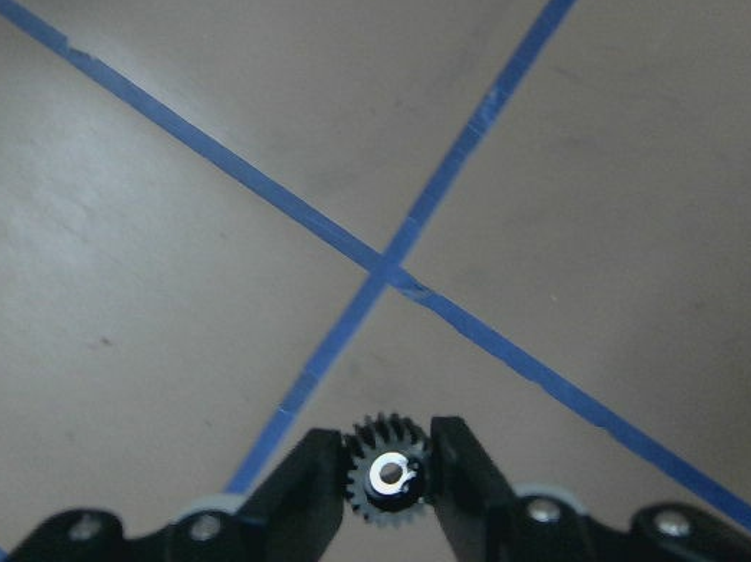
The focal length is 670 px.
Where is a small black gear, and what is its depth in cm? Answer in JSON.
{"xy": [389, 447], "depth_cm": 14.3}
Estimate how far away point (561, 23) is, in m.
0.304
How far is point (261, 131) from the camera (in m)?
0.324
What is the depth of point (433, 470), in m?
0.130
